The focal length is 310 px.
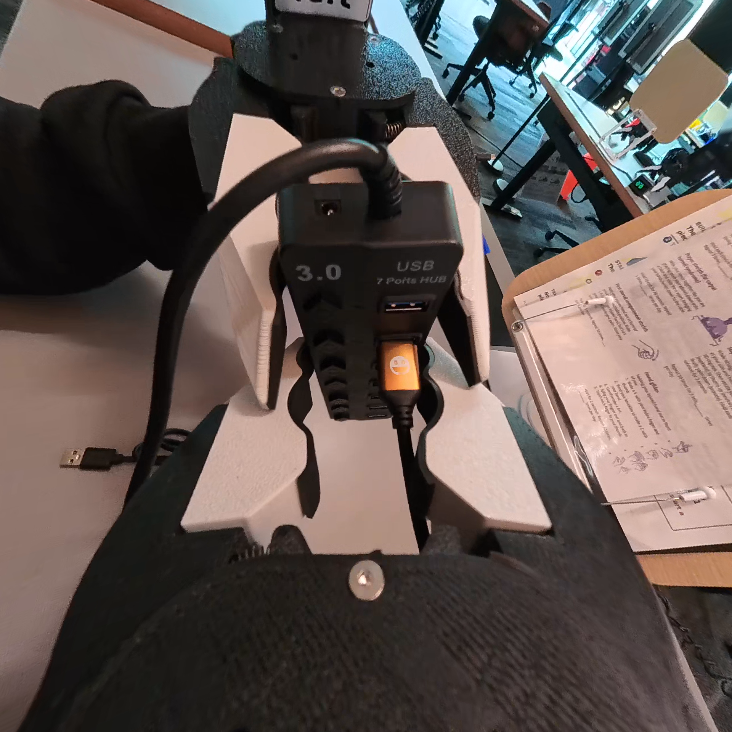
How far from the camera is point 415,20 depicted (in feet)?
10.50

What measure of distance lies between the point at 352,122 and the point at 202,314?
10.20 inches

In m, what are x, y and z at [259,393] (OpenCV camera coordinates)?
(-0.030, 0.008, 0.086)

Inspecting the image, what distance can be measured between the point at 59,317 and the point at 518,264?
2.43 metres

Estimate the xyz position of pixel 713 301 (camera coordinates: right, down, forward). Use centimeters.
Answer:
(32.1, -5.9, 28.4)

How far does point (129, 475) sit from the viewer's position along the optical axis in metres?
0.24

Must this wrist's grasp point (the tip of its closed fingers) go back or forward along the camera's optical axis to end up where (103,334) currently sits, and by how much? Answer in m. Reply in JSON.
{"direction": "forward", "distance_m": 0.120}

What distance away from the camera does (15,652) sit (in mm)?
184

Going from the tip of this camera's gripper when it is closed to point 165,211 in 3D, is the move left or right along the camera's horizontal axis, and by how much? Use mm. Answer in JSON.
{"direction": "left", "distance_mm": 132}

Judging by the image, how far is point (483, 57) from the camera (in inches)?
101.39

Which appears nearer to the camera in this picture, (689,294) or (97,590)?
(97,590)

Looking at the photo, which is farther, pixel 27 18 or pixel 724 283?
pixel 27 18

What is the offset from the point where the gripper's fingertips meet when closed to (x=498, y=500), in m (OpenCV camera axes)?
(0.029, 0.043, -0.087)

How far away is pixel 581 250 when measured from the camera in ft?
1.18

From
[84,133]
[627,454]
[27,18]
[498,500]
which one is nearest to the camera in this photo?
[498,500]

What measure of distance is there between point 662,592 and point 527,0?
3.97 m

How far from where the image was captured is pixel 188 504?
6.4cm

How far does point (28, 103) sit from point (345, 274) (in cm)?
50.4

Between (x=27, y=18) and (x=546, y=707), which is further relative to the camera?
(x=27, y=18)

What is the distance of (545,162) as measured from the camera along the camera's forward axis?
2.27 m

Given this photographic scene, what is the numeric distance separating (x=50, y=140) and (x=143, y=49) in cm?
43.0

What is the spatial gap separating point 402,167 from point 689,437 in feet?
1.14

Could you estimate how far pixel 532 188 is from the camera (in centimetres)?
238.9

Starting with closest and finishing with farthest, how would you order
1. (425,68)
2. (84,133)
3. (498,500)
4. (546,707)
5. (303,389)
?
(546,707) → (498,500) → (303,389) → (84,133) → (425,68)

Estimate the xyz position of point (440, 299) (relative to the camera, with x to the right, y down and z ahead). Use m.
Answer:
(0.022, -0.020, 0.092)

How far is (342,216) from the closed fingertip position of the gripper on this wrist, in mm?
82

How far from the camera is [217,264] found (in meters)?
0.35
